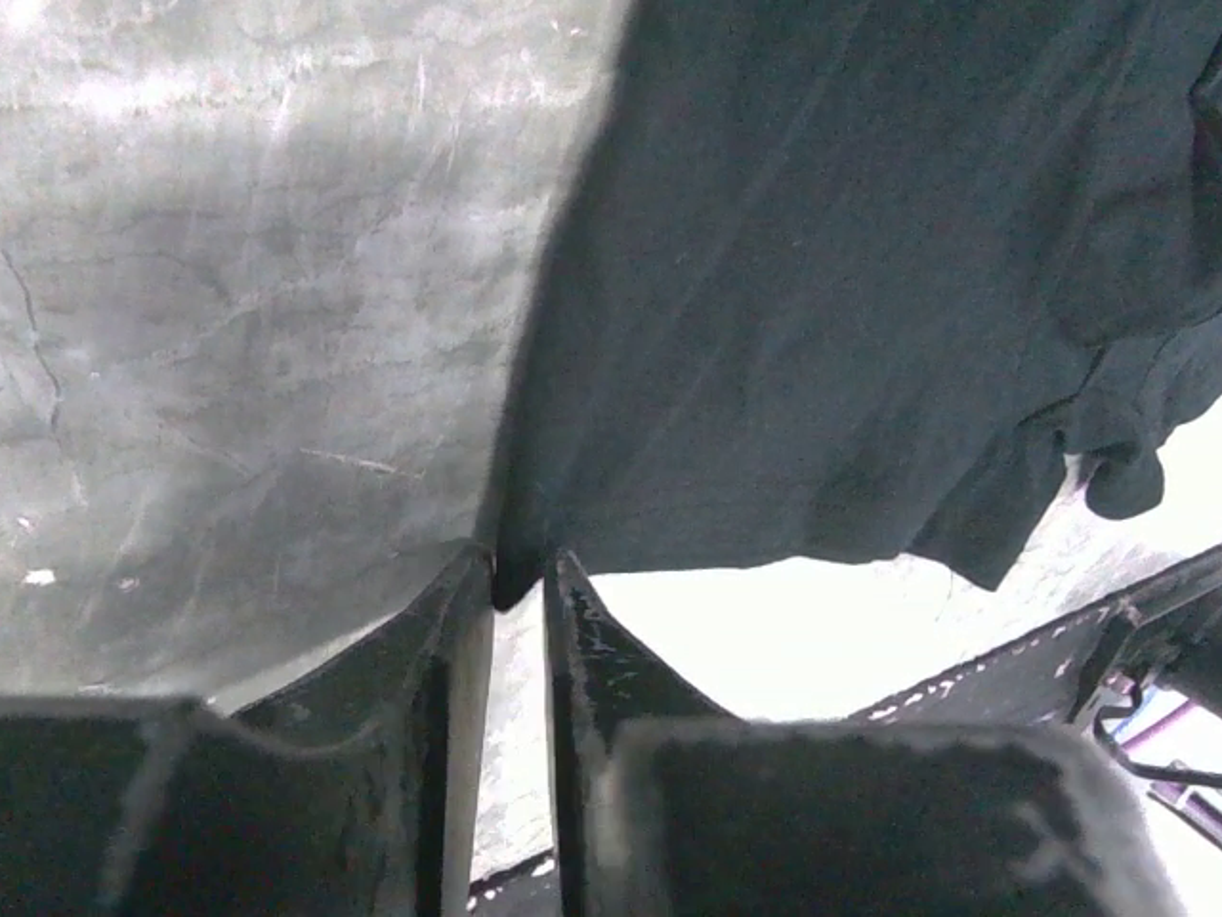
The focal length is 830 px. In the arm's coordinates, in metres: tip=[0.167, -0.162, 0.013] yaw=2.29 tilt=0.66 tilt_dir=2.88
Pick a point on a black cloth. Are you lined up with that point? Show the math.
Black cloth: pixel (959, 228)
Where the gripper would land, going straight down: (503, 547)
Gap right in the image ≈ 0.110 m
Gap up in the image ≈ 0.046 m
Image right, in the arm's axes = (cos(yaw), sin(yaw)) = (cos(2.29), sin(2.29)) = (-0.659, 0.752)
Image up, in the arm's axes = (-sin(yaw), cos(yaw)) = (-0.752, -0.659)
Move = gap right × image right + gap up × image up = 0.110 × (-0.659, 0.752) + 0.046 × (-0.752, -0.659) = (-0.107, 0.052) m
Target = tip + move = (0.167, -0.162) + (-0.107, 0.052) = (0.060, -0.110) m
Length of the move = √((-0.107)² + 0.052²) = 0.119 m
Lined up (within 0.02 m)? 0.119 ≥ 0.02, so no
